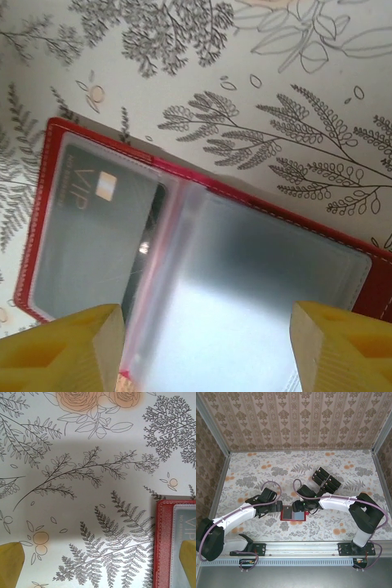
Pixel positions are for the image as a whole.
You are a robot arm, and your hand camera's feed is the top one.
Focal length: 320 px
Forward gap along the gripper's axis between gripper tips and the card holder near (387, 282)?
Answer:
1.2 centimeters
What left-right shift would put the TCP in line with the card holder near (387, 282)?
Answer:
Right by 6.0 centimeters
